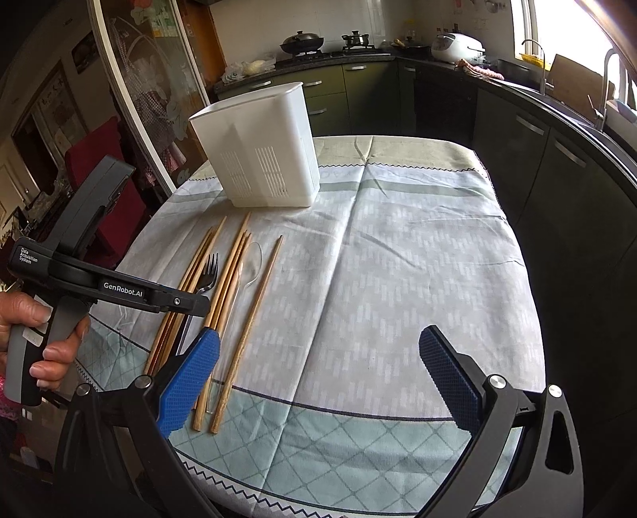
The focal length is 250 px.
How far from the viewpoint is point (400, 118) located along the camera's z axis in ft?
5.110

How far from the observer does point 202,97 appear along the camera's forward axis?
45.25 inches

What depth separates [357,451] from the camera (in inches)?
5.55

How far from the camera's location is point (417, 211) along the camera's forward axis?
0.284 meters

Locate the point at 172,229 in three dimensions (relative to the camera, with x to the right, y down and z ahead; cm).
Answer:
(-24.9, -5.8, 36.9)

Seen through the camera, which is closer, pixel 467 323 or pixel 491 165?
pixel 467 323

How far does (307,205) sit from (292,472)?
0.302 m

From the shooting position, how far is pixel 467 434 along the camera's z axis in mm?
128

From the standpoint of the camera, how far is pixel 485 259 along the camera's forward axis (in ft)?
0.725

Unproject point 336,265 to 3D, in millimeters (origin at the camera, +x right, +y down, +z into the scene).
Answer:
(20, 3, 254)

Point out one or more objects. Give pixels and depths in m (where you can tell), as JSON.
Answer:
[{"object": "utensils", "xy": [239, 303], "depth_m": 0.246}, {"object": "holder", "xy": [263, 151], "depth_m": 0.263}, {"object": "pale blue-and-white cloth", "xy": [398, 259], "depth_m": 0.244}, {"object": "red chair", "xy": [89, 151]}]

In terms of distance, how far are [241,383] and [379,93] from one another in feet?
6.097

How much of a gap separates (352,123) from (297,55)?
71.4 centimetres

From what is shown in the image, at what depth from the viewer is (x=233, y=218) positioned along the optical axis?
0.342m

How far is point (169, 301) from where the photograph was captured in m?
0.157

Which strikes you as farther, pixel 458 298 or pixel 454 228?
pixel 454 228
